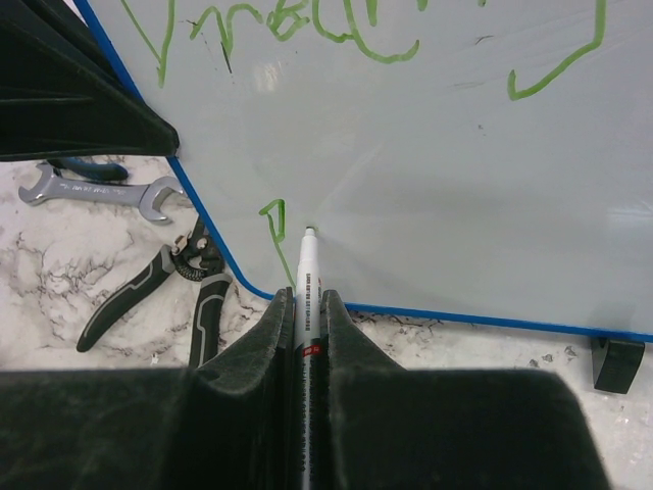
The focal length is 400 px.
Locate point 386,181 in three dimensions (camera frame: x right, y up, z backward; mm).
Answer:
(23, 27, -163)

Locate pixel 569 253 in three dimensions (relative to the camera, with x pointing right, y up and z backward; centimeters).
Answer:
(9.7, -0.2, -16.1)

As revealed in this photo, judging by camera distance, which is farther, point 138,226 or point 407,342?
point 138,226

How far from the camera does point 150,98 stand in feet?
0.55

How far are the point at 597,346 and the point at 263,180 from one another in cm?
17.8

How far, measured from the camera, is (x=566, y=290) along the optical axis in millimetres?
175

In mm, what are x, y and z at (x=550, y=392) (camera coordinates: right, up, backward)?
(18, -12, -33)

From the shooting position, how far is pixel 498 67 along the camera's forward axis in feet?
0.39

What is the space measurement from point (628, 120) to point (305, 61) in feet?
0.34

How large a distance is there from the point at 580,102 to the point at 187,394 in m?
0.13

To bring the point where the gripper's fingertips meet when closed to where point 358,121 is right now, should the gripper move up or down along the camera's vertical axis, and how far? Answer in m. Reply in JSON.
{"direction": "up", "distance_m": 0.066}

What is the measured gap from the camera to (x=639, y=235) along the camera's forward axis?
0.479ft

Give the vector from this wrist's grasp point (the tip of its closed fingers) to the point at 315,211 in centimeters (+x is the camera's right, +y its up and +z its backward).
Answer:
(-0.1, 3.6, -3.8)

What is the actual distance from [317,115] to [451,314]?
12.3 centimetres

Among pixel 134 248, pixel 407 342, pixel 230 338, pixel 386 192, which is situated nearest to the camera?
pixel 386 192

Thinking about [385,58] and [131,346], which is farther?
[131,346]

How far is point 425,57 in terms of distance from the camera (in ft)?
0.41

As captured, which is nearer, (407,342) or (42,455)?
(42,455)

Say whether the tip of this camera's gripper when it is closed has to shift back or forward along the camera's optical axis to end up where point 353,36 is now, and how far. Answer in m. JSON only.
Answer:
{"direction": "back", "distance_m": 0.023}

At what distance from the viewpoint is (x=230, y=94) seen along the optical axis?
0.508ft

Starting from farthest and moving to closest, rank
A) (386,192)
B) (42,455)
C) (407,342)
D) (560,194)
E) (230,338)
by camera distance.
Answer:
(230,338)
(407,342)
(386,192)
(560,194)
(42,455)

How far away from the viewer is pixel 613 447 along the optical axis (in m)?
0.18

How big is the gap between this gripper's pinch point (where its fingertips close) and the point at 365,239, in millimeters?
53

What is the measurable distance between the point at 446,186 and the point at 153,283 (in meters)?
0.24

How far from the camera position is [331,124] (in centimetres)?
15.1

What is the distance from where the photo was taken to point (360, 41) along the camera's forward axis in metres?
0.13

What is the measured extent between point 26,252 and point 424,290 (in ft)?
1.28
